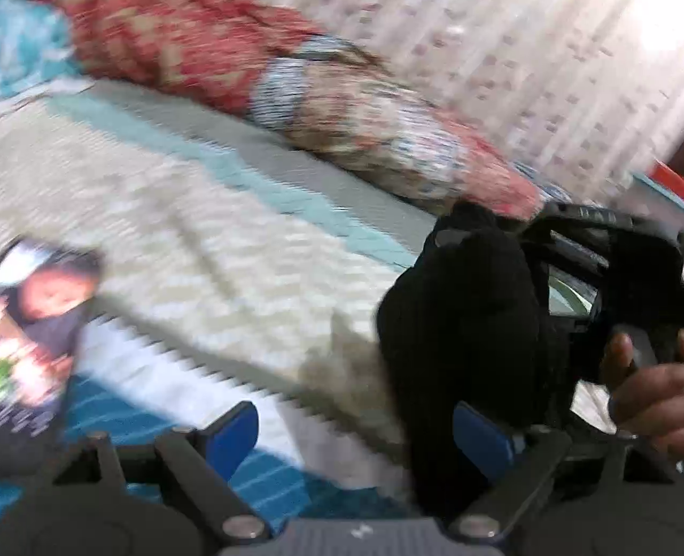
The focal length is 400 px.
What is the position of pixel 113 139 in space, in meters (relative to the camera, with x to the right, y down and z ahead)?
(-0.262, -0.164, 0.384)

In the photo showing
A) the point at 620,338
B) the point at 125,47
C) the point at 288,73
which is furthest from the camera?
the point at 288,73

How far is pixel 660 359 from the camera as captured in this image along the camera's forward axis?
16.5 cm

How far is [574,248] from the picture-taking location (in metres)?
0.182

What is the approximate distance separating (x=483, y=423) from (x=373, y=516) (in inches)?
4.38

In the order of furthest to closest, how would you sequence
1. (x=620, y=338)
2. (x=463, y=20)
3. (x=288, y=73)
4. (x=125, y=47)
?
(x=463, y=20) > (x=288, y=73) > (x=125, y=47) > (x=620, y=338)

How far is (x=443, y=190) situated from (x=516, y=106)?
85.3 centimetres

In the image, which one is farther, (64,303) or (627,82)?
(627,82)

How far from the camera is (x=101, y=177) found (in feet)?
1.010

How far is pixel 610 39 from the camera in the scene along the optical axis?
3.506ft

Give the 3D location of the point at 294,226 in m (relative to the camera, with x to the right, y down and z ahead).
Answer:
(-0.050, -0.055, 0.422)

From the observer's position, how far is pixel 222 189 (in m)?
0.409

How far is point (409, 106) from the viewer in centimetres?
86.6

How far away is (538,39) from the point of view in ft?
3.659

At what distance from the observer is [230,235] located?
333mm

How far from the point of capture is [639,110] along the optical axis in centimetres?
120.8

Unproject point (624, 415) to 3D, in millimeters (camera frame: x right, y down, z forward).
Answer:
(143, 67, 156)

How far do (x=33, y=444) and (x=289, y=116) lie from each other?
1.974 ft

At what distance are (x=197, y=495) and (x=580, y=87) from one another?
1660 mm

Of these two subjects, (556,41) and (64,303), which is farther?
(556,41)

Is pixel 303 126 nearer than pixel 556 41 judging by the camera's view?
Yes

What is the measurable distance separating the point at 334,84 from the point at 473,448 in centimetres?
73.5

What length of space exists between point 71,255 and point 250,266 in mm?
140
